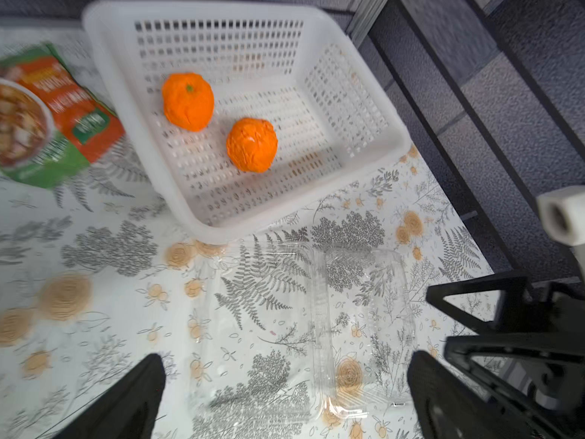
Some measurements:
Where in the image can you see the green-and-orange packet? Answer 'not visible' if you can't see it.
(x=29, y=112)

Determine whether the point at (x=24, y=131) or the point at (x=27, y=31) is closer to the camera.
point at (x=24, y=131)

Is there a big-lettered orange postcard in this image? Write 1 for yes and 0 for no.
0

